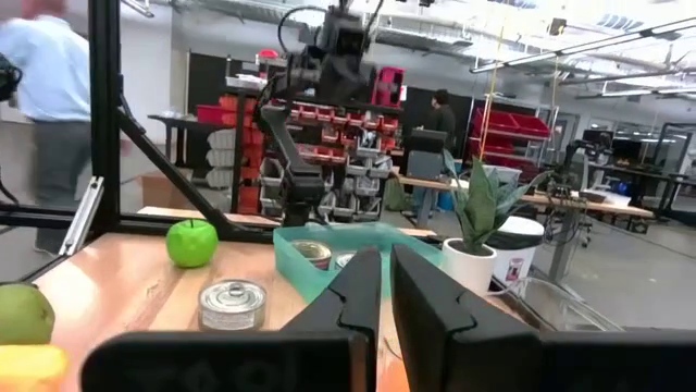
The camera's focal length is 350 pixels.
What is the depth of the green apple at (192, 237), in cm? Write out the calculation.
Real span ≈ 7.6 cm
Endpoints: (192, 220), (192, 267)
Span in the image = 267 − 220 = 47 px
Distance = focal length × real span / span in the image = 350 × 7.6 / 47 = 56.6 cm
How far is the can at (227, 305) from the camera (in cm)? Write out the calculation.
Real span ≈ 7.7 cm
Endpoints: (199, 305), (264, 305)
Span in the image = 264 − 199 = 65 px
Distance = focal length × real span / span in the image = 350 × 7.7 / 65 = 41.5 cm
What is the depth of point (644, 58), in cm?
434.5
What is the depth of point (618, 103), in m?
4.829
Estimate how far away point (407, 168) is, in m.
2.360
